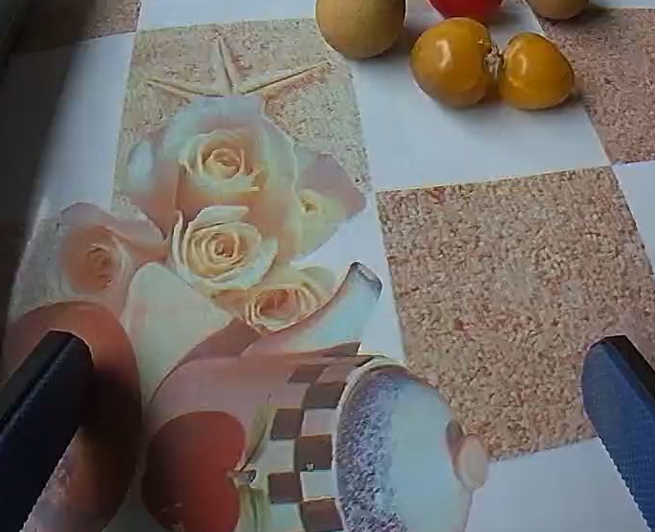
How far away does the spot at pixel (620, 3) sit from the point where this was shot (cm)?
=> 17.4 centimeters
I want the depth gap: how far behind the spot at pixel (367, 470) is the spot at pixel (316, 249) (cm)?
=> 2.2 centimeters
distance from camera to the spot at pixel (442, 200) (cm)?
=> 13.7 centimeters
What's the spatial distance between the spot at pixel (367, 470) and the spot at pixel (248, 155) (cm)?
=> 8.0 centimeters
